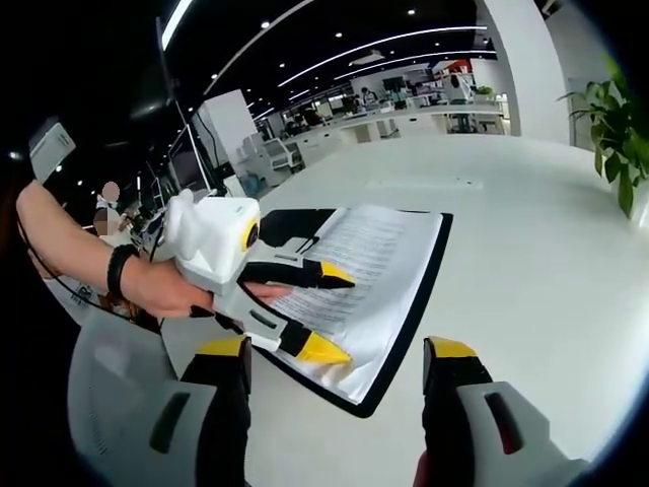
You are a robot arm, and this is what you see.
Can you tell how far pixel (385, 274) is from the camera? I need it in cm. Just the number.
25.7
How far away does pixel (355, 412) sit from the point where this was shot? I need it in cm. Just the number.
14.4
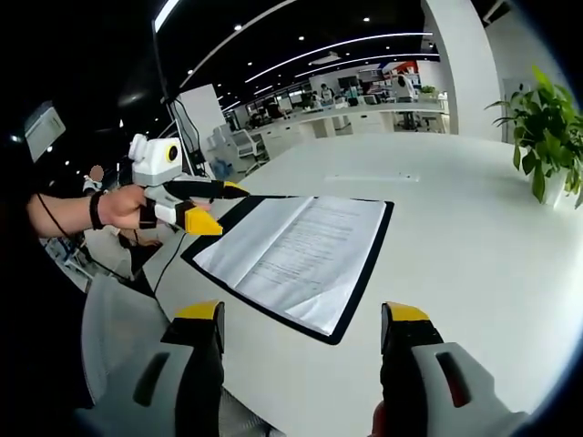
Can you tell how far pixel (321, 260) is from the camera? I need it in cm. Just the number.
30.9
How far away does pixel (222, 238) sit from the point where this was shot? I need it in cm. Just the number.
47.3
